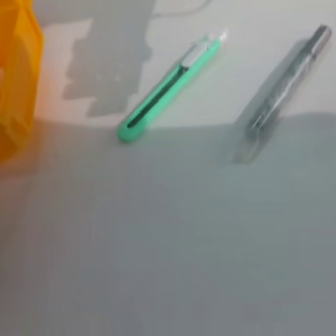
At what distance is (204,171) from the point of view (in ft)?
0.970

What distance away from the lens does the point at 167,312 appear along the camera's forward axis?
0.817ft

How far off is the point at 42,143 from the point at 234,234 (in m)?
0.167

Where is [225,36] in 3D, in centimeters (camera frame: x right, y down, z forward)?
(4.8, -11.1, 36.5)

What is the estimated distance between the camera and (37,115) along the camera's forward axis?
0.352m

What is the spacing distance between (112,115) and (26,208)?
98 millimetres

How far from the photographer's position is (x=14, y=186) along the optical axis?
317 mm

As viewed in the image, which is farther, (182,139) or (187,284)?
(182,139)

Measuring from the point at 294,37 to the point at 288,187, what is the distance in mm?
139

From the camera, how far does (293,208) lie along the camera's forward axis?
0.270 meters

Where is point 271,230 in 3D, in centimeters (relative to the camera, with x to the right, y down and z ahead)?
(6.3, 3.8, 26.5)

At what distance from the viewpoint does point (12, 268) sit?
281 millimetres

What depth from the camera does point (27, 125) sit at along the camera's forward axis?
0.301 metres

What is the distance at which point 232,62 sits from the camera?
0.347 metres

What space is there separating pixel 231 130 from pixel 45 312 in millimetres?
176

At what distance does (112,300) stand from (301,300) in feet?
0.359

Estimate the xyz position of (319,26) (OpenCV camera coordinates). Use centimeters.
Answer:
(12.2, -11.5, 35.4)

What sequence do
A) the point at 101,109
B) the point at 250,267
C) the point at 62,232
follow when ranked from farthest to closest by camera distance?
the point at 101,109 → the point at 62,232 → the point at 250,267

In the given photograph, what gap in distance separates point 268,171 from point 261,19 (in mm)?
153

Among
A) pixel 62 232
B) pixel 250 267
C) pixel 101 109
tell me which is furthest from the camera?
pixel 101 109

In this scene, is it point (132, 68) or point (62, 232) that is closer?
point (62, 232)

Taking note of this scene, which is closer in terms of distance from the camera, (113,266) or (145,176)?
(113,266)

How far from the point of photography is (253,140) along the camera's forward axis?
30.2cm
